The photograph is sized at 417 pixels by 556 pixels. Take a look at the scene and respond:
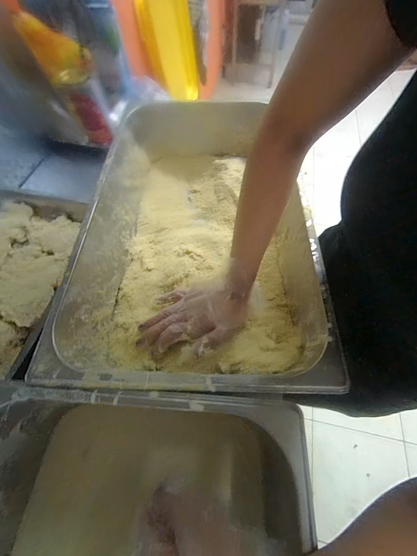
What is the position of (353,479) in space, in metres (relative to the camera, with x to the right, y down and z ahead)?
(0.591, 0.819, 0.862)

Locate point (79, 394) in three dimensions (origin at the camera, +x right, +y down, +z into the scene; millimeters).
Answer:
(-125, 113, 215)

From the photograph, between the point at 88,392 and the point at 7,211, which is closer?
the point at 88,392

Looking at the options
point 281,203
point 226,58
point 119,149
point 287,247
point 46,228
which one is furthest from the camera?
point 226,58

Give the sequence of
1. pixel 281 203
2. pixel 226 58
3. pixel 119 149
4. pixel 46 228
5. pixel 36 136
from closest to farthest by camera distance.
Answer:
pixel 281 203 < pixel 119 149 < pixel 46 228 < pixel 36 136 < pixel 226 58

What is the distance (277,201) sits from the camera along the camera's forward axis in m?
0.282

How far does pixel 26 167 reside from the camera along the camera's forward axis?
56.0 centimetres

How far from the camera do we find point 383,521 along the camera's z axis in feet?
0.575

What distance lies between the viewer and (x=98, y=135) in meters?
0.586

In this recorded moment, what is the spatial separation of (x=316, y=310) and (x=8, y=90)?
2.466 feet

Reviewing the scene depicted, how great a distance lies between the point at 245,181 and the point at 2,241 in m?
0.503

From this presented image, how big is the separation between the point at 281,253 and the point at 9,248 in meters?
0.542

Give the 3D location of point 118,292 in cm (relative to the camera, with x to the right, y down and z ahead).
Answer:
(-15.0, 2.6, 37.4)

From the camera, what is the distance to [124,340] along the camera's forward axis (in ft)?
1.118

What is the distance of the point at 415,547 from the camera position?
6.21 inches

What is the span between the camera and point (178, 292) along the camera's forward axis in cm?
35.4

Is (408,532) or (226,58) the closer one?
(408,532)

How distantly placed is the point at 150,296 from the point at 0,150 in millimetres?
500

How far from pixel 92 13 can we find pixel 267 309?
80.4 cm

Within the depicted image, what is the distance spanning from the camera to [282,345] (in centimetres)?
28.7

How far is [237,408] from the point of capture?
20.0cm

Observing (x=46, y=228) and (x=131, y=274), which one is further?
(x=46, y=228)

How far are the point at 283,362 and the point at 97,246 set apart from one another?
30.1cm
